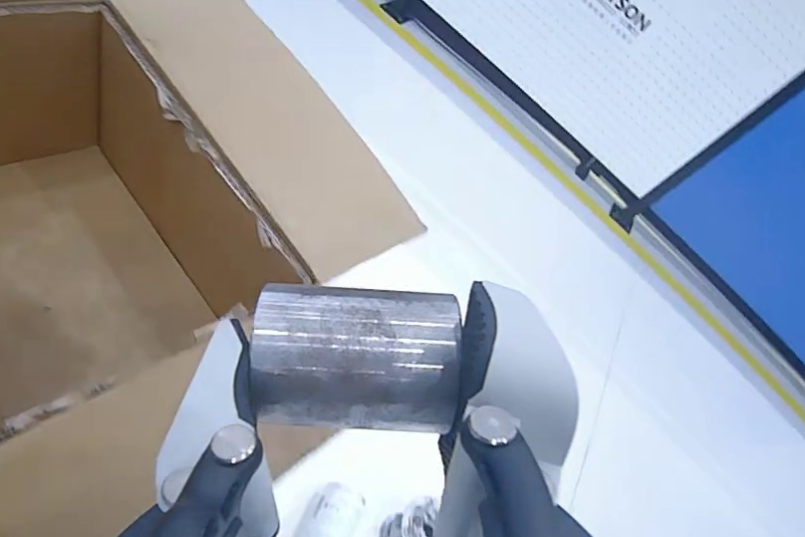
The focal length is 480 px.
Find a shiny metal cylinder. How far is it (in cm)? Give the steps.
Pixel: (334, 357)
Endpoints: (250, 352), (458, 364)
Apparent size = sqrt((458 - 250)^2 + (364 - 352)^2) = 208 px
Real size: about 4.7 cm
Distance = focal length * real size / apparent size = 480 * 4.7 / 208 = 10.8 cm
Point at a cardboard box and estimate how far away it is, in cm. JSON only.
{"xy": [11, 181], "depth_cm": 42.4}
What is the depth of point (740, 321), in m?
2.374
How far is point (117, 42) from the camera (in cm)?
38.6
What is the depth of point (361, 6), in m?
2.186
